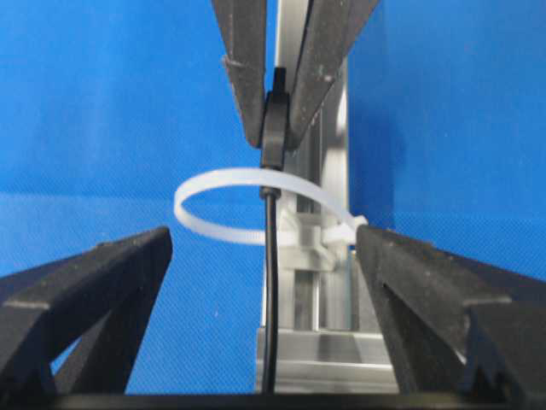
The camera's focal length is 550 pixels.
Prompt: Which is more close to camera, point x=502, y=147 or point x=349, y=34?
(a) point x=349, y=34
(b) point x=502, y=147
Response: a

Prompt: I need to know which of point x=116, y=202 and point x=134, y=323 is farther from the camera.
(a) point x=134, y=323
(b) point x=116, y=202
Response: b

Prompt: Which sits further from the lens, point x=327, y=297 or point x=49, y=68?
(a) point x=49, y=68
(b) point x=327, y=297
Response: a

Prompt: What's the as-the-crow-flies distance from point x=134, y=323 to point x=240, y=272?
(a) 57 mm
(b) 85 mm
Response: b

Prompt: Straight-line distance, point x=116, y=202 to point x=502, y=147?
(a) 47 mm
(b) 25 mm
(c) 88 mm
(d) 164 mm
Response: d

